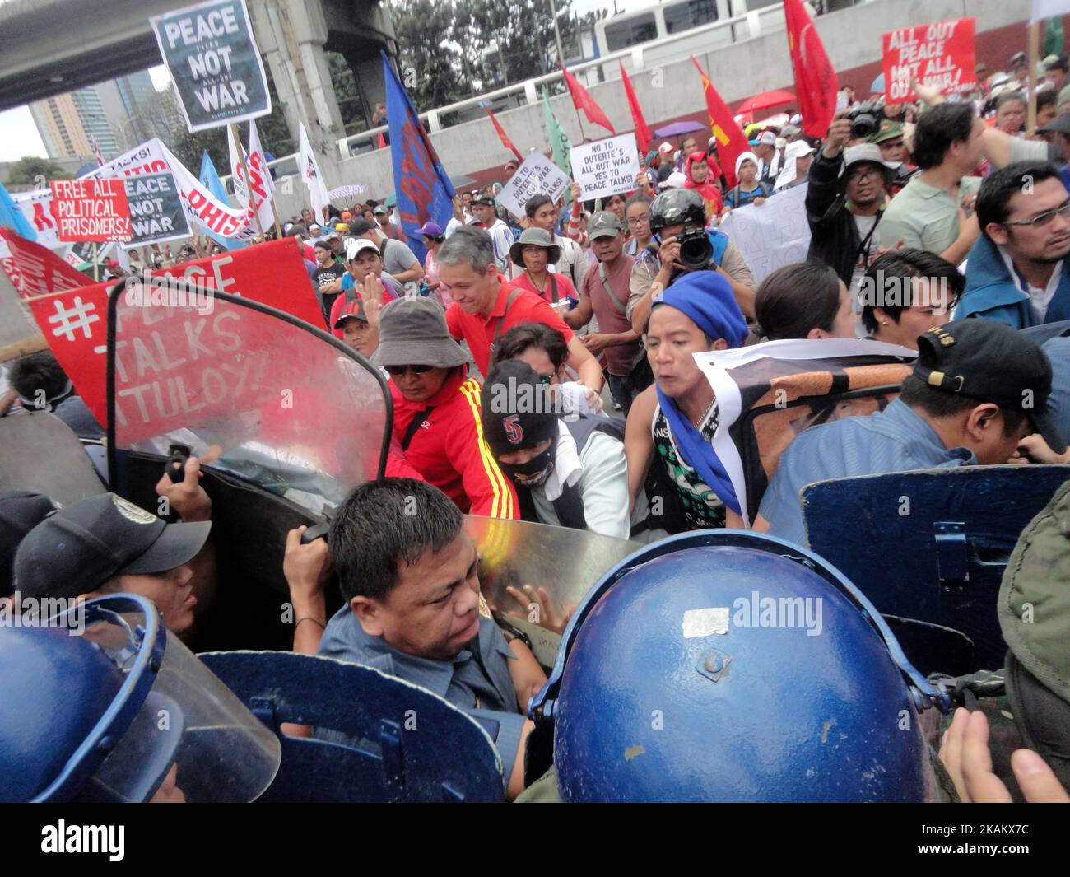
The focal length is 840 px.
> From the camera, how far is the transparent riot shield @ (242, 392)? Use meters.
1.59 metres
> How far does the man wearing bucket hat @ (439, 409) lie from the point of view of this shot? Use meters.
2.21 metres
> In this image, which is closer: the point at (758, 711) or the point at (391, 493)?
the point at (758, 711)
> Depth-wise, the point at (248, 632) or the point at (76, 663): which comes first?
the point at (76, 663)
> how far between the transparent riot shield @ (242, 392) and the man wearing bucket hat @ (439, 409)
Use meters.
0.69 metres
